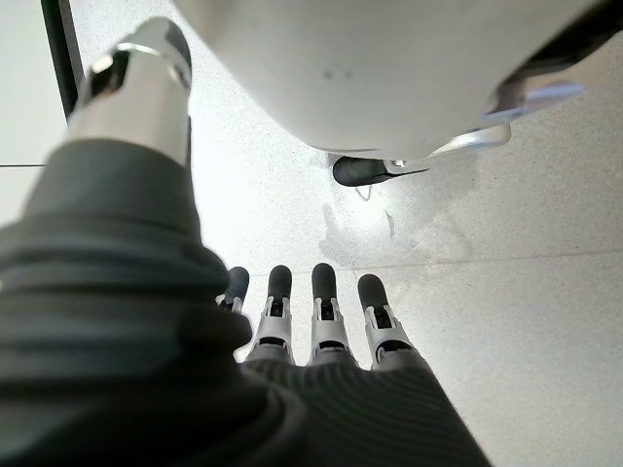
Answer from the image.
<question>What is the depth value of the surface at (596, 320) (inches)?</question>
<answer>23.7</answer>
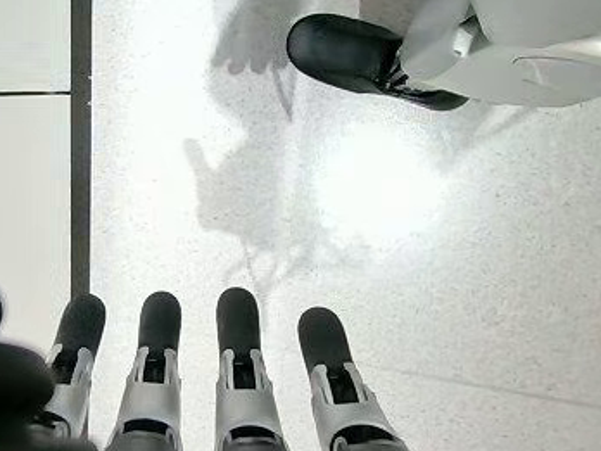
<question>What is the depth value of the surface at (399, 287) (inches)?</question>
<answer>26.3</answer>
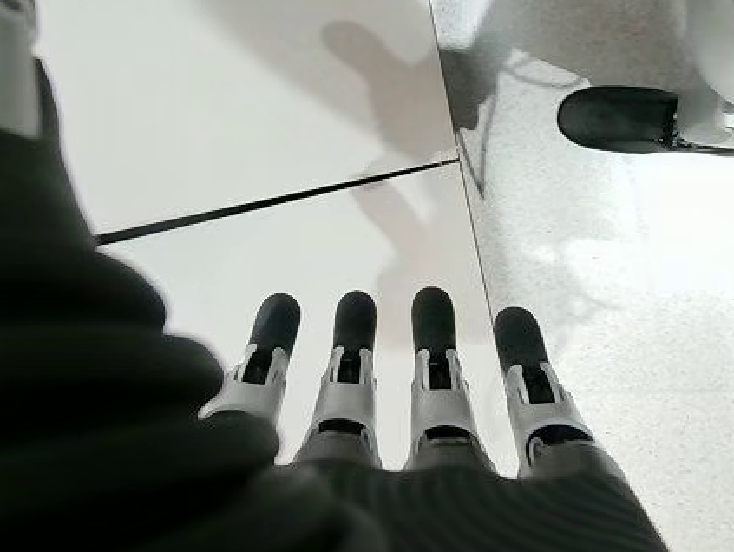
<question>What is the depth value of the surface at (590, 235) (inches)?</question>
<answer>23.1</answer>
